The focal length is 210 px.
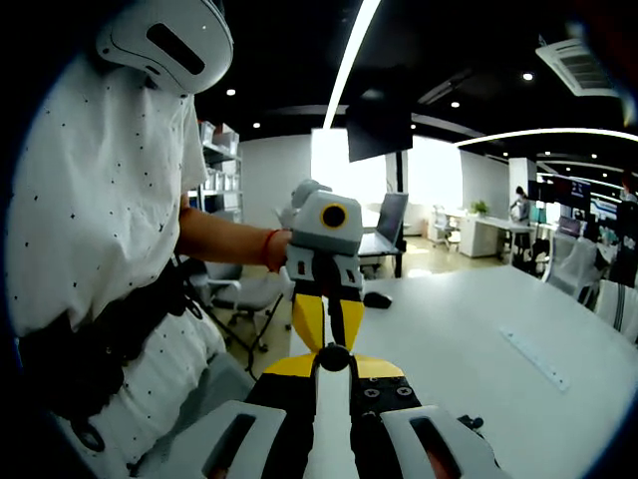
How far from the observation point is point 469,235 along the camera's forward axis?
3.274m

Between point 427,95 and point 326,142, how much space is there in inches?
90.52

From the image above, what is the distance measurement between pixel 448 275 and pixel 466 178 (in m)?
5.169

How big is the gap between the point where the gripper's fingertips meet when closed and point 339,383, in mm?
300

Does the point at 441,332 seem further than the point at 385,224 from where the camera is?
No

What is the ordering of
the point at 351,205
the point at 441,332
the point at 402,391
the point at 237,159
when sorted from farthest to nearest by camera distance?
the point at 237,159 → the point at 441,332 → the point at 351,205 → the point at 402,391

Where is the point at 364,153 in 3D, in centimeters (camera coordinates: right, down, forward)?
(17.6, -50.5, 96.0)

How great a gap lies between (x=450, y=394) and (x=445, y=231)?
4.278 m

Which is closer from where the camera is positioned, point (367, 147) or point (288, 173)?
point (367, 147)

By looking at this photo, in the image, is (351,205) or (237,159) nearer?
(351,205)

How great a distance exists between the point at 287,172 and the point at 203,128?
8.824 feet

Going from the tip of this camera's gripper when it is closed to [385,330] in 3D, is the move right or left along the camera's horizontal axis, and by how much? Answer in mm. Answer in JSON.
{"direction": "right", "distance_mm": 143}

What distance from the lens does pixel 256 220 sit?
169.72 inches

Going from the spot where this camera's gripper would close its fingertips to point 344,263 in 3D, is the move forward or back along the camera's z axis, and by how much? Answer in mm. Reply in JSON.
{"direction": "forward", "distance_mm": 116}

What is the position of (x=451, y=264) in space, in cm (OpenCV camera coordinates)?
(195.6, 16.8, 299.3)

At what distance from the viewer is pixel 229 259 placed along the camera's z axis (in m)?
0.327

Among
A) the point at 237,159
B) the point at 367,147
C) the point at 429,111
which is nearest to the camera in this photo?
the point at 367,147

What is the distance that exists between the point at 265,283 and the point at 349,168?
11.204 ft

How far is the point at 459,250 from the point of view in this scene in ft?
11.781

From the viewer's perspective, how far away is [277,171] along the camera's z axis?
4118mm

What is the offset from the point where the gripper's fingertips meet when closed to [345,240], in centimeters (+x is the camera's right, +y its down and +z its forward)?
(1.5, -7.7, 11.3)

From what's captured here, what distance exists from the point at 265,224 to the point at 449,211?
13.255 ft

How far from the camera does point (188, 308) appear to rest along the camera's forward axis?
0.219 m

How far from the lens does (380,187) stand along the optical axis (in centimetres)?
430.3

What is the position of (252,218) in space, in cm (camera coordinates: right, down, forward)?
(-163.9, -78.2, 429.8)

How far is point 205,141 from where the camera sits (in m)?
1.652

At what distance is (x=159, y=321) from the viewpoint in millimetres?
147
